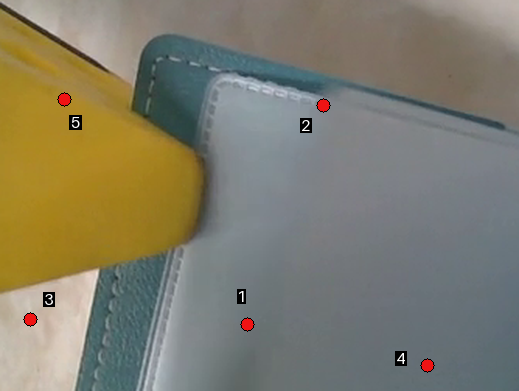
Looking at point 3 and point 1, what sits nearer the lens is point 1.
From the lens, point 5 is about 8.3 centimetres away.
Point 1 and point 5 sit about 4.2 centimetres from each other.
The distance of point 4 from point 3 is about 19.9 centimetres.
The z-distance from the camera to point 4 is 9.1 centimetres.
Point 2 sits 9.3 centimetres from the camera.
